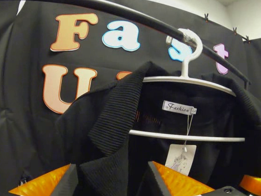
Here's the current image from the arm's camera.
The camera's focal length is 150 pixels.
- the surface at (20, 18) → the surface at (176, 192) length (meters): 1.260
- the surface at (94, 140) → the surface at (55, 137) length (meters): 0.107
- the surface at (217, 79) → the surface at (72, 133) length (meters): 0.257
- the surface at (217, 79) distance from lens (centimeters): 21.2
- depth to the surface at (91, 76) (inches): 32.5
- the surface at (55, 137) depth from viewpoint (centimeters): 23.3
